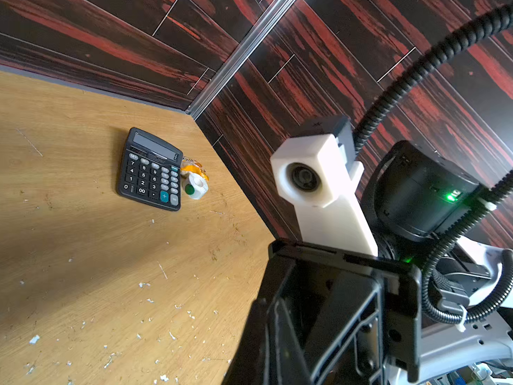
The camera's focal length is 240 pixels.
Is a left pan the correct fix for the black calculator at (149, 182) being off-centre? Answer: yes
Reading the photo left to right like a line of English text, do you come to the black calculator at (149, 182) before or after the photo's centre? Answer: before
